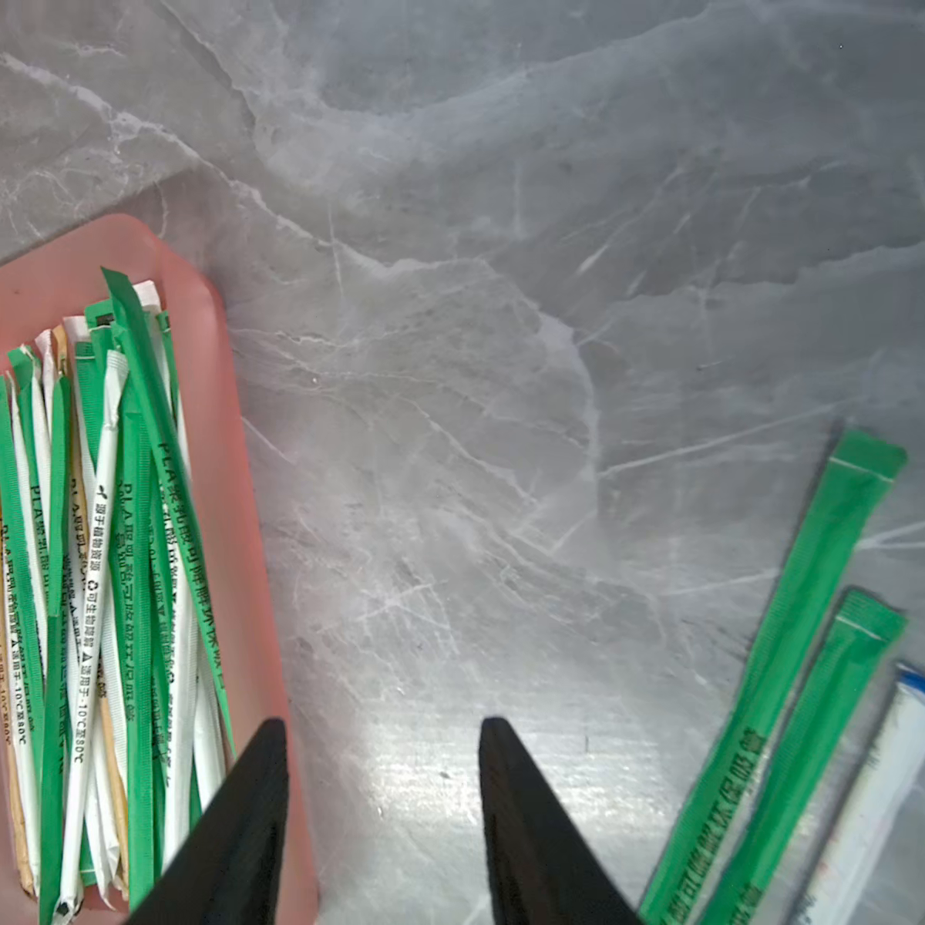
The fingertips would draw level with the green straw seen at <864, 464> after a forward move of 6 centimetres.
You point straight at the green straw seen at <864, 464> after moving 13 centimetres to the right and 2 centimetres up.
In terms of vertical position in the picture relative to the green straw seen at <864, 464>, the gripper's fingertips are further down.
